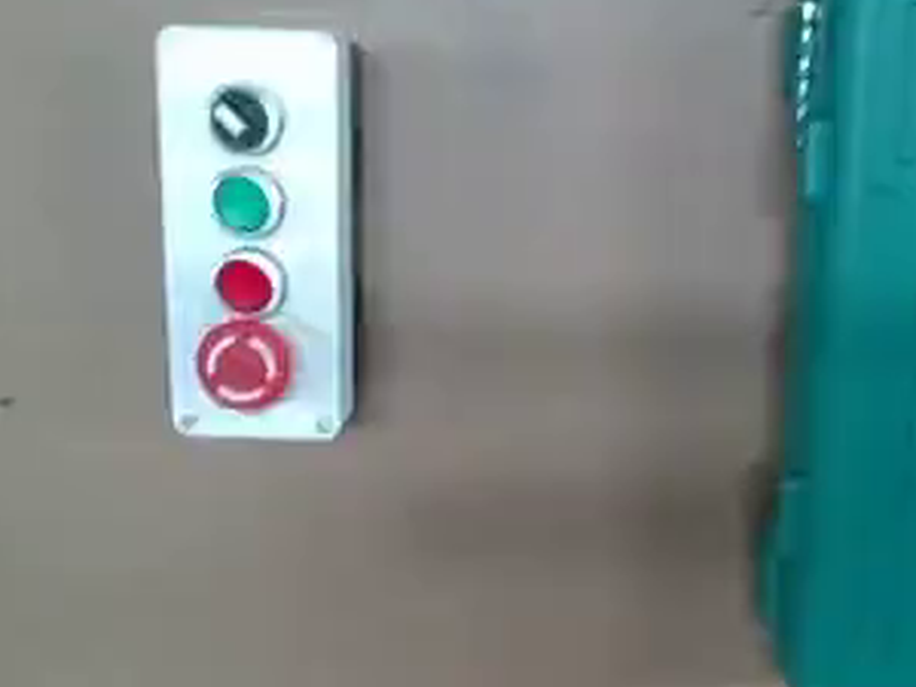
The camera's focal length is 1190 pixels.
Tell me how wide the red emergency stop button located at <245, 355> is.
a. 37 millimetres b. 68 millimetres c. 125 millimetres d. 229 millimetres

a

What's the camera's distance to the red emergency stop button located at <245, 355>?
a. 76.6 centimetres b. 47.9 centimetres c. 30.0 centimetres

b

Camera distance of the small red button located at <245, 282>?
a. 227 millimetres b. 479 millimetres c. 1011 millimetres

b

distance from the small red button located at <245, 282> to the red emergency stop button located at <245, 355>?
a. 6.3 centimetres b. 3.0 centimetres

b

